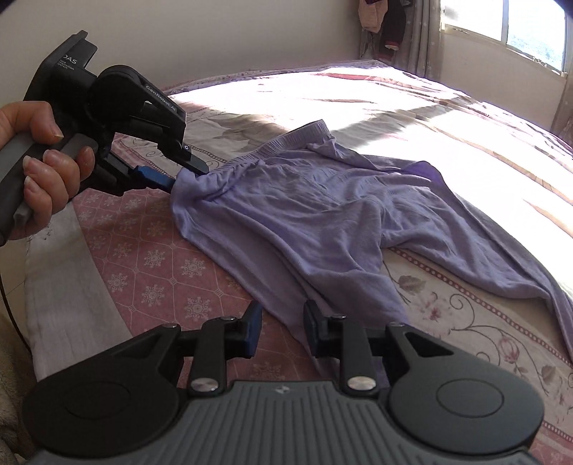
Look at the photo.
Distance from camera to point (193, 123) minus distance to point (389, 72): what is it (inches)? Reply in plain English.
Close to -25.4 inches.
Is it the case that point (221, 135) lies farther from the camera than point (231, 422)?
yes
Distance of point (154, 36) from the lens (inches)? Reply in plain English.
The depth is 39.3 inches.
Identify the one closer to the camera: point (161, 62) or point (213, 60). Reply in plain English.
The closer one is point (161, 62).
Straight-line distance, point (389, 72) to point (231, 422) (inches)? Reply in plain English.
That's roughly 59.4 inches.
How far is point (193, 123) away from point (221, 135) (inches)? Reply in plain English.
About 4.1 inches, straight-line.
